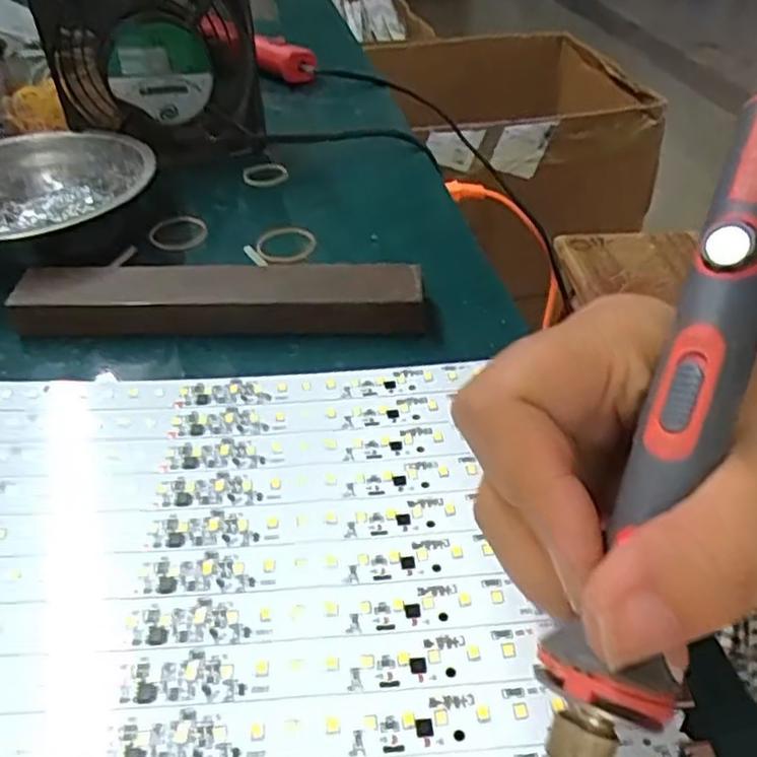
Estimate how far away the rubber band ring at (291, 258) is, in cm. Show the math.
Edges: (255, 248), (317, 242)
True size: about 3.4 cm
Size in the image = sqrt((317 - 255)^2 + (248 - 242)^2) = 62 px
Focal length: about 720 px
Distance from the camera = focal length * true size / size in the image = 720 * 3.4 / 62 = 39.5 cm
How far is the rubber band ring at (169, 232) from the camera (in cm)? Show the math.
Edges: (149, 241), (207, 226)
True size: about 3.3 cm
Size in the image = sqrt((207 - 149)^2 + (241 - 226)^2) = 60 px
Distance from the camera = focal length * true size / size in the image = 720 * 3.3 / 60 = 39.6 cm
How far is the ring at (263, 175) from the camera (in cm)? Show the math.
Edges: (242, 177), (288, 173)
True size: about 2.9 cm
Size in the image = sqrt((288 - 242)^2 + (177 - 173)^2) = 46 px
Distance from the camera = focal length * true size / size in the image = 720 * 2.9 / 46 = 45.4 cm
